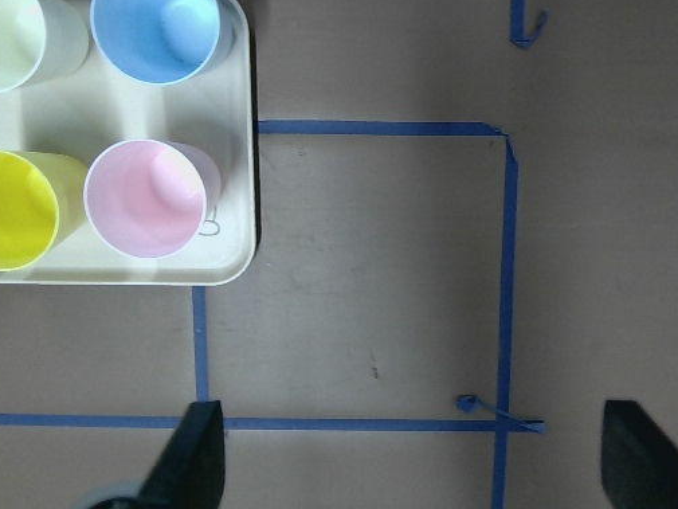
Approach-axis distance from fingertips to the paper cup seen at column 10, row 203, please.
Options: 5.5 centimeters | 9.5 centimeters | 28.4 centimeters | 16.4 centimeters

28.4 centimeters

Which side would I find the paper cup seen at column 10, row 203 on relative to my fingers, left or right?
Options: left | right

left

